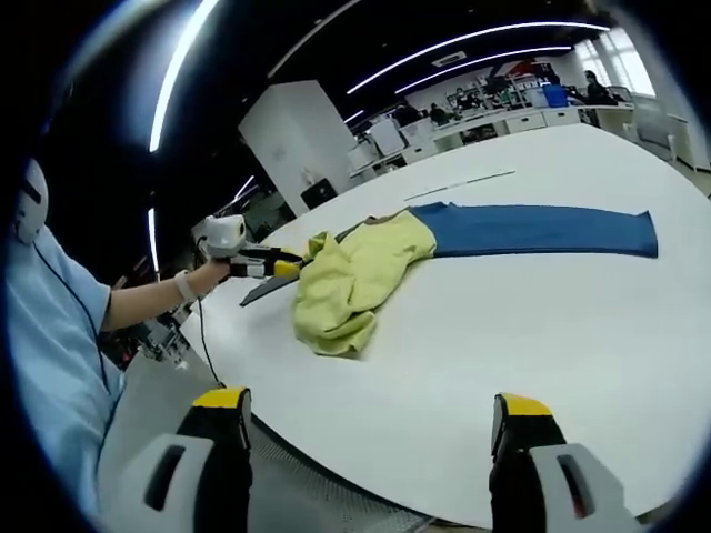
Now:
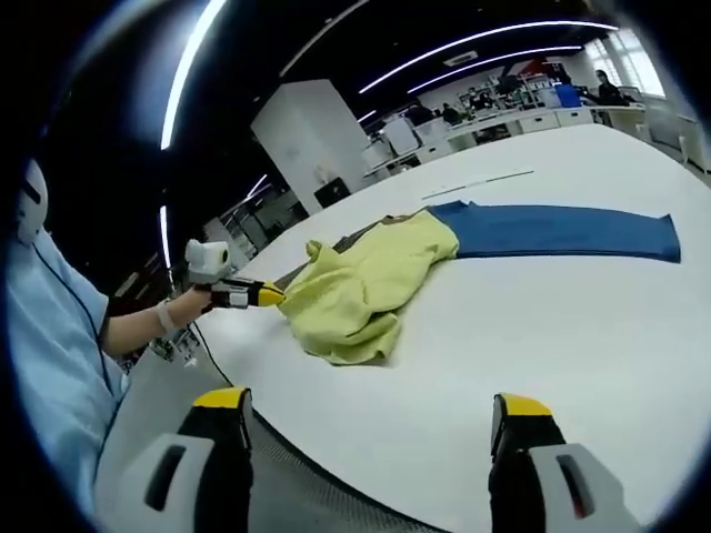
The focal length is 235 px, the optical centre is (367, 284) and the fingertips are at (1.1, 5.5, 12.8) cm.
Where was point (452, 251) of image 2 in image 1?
[429, 251]
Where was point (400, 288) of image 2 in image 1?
[379, 287]
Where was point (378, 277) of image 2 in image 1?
[359, 276]
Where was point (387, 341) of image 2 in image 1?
[361, 337]
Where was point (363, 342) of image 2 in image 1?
[341, 337]
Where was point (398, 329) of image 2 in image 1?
[373, 326]
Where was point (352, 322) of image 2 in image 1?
[333, 319]
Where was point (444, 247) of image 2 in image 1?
[422, 247]
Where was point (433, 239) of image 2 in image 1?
[412, 240]
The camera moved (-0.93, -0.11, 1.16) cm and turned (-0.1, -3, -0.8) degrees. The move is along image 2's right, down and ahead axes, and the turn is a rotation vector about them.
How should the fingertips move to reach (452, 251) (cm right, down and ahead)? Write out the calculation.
In image 1: (429, 251)
Lens distortion: small
Without the rotation = (429, 251) rotated by (0.1, 3, 0.8) degrees = (443, 251)
Disparity in x = 443 - 452 = -9 px, too small to triangulate
Depth by eye ~ 28.1 cm
Right of the camera ~ 10.8 cm
Down from the camera ~ -4.1 cm
Offset = (right, down, depth) - fingertips = (10.8, -4.1, 28.1) - (1.1, 5.5, 12.8) = (9.7, -9.6, 15.3) cm
Between the fingers? no
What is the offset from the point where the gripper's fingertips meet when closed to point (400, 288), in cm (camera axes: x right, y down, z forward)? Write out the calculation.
In image 1: (379, 287)
Lens distortion: small
Without the rotation = (379, 287) rotated by (0.1, 3, 0.8) degrees = (391, 287)
Disparity in x = 391 - 400 = -9 px, too small to triangulate
Depth by eye ~ 27.1 cm
Right of the camera = (x - centre x) * depth / focal length = (400 - 367) * 27.1 / 235 = 3.8 cm
Down from the camera = (y - centre y) * depth / focal length = (288 - 284) * 27.1 / 235 = 0.5 cm
Offset = (right, down, depth) - fingertips = (3.8, 0.5, 27.1) - (1.1, 5.5, 12.8) = (2.7, -5.0, 14.3) cm
Between the fingers? no
